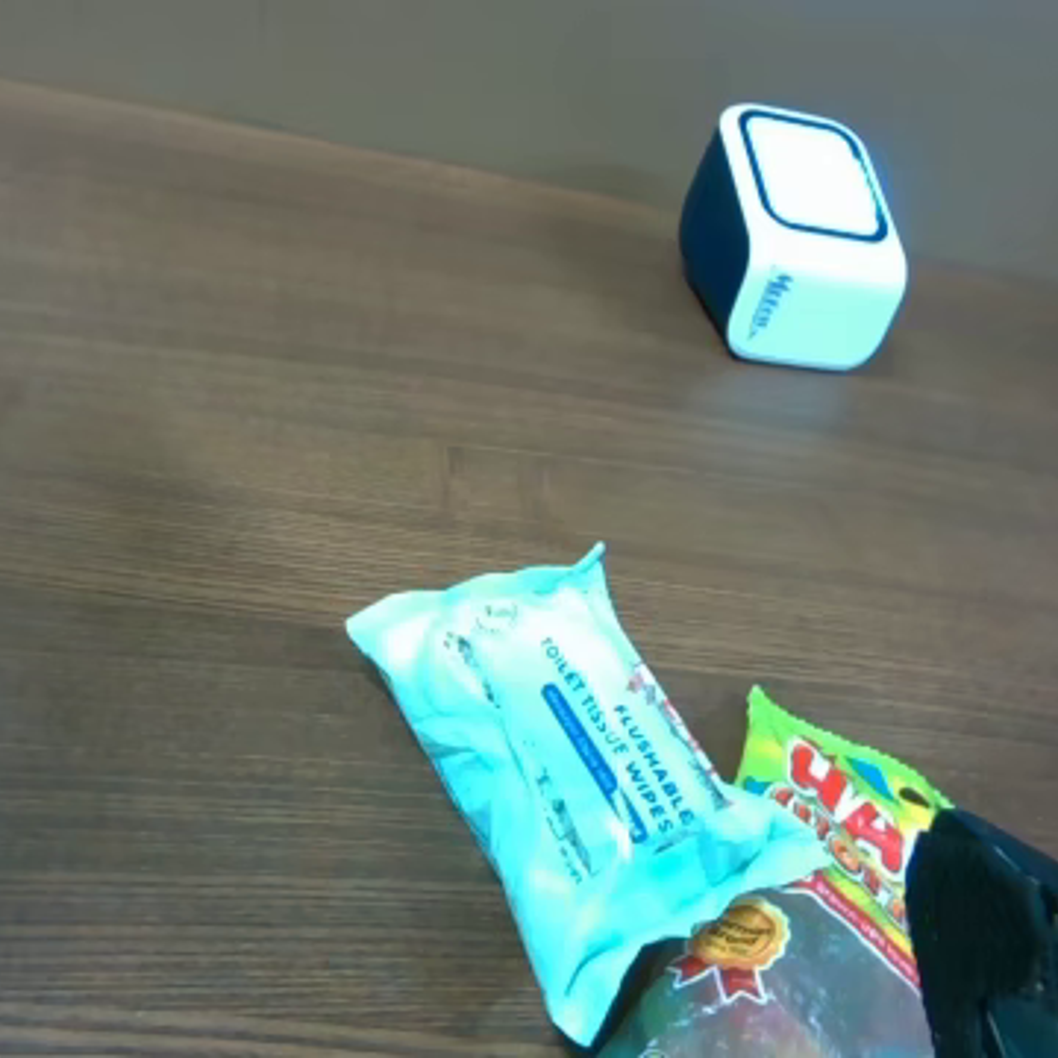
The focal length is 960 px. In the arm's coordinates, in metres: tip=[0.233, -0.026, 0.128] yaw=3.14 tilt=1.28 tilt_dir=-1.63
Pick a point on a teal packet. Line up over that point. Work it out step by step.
Teal packet: pixel (630, 841)
Going straight down, the gripper lands: below the image
Gap right in the image: about 0.071 m
Gap up in the image: about 0.065 m
Image right, in the arm's axes = (cos(yaw), sin(yaw)) = (cos(3.14), sin(3.14)) = (-1.000, 0.002)
Image up, in the arm's axes = (-sin(yaw), cos(yaw)) = (-0.002, -1.000)
Move = gap right * image right + gap up * image up = 0.071 * (-1.000, 0.002) + 0.065 * (-0.002, -1.000) = (-0.071, -0.065) m
New position = tip + move = (0.233, -0.026) + (-0.071, -0.065) = (0.162, -0.091) m
Length of the move = sqrt((-0.071)^2 + (-0.065)^2) = 0.096 m
Lined up to begin with (within 0.02 m)? 0.096 >= 0.02, so no
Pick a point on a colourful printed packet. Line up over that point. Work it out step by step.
Colourful printed packet: pixel (786, 983)
Going straight down, the gripper lands: below the image
Gap right in the image: about 0.109 m
Gap up in the image: about 0.041 m
Image right, in the arm's axes = (cos(yaw), sin(yaw)) = (cos(3.14), sin(3.14)) = (-1.000, 0.002)
Image up, in the arm's axes = (-sin(yaw), cos(yaw)) = (-0.002, -1.000)
Move = gap right * image right + gap up * image up = 0.109 * (-1.000, 0.002) + 0.041 * (-0.002, -1.000) = (-0.109, -0.041) m
New position = tip + move = (0.233, -0.026) + (-0.109, -0.041) = (0.124, -0.067) m
Length of the move = sqrt((-0.109)^2 + (-0.041)^2) = 0.116 m
Lined up to begin with (within 0.02 m)? 0.116 >= 0.02, so no
